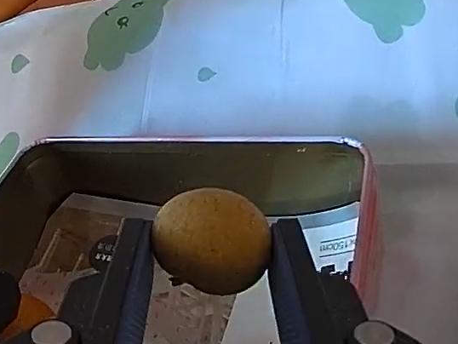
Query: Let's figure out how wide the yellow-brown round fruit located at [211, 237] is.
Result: around 27 millimetres
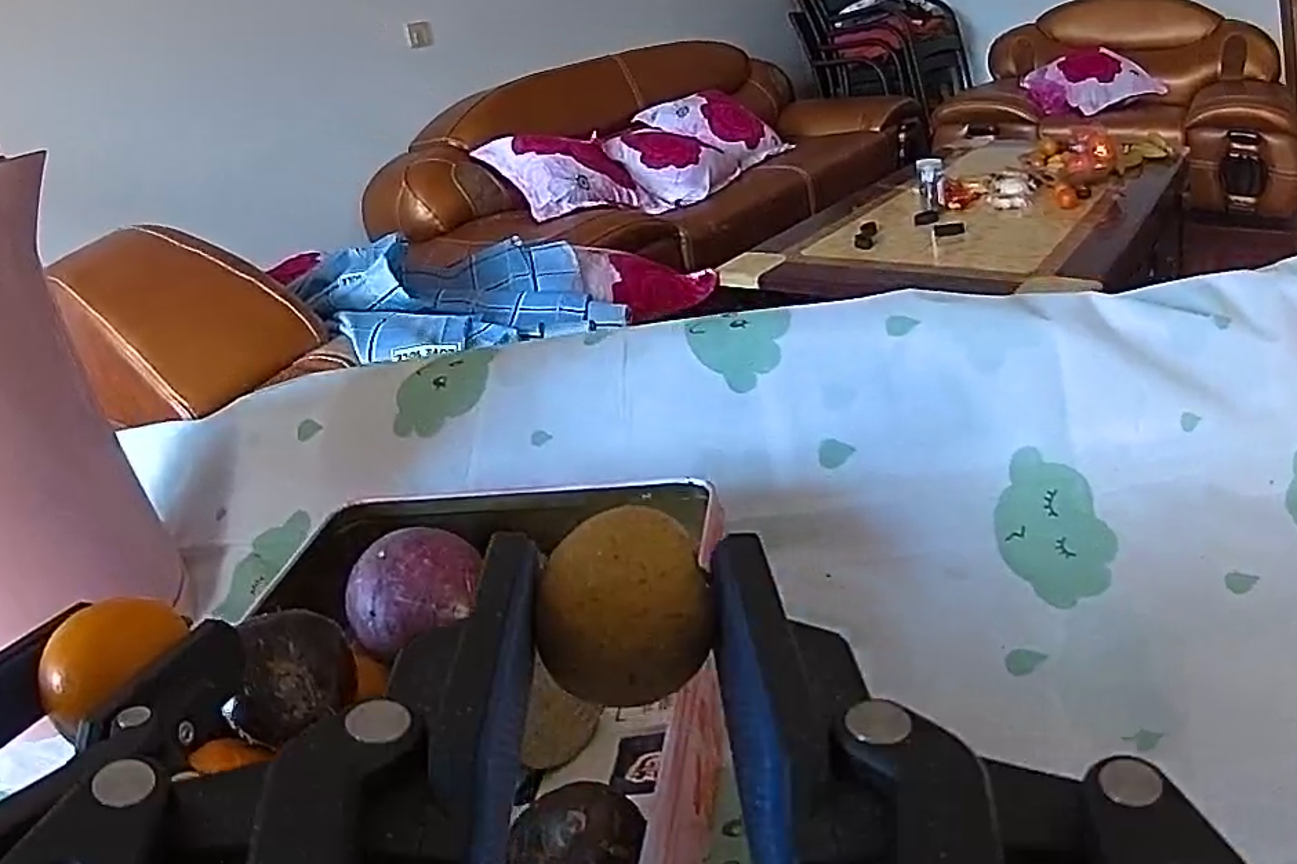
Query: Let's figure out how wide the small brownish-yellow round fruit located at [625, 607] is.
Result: around 23 millimetres
